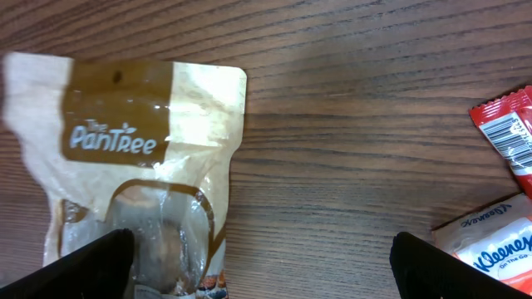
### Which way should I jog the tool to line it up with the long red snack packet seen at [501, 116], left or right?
right

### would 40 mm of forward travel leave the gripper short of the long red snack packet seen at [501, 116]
Yes.

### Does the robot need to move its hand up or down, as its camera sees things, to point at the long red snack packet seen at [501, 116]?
up

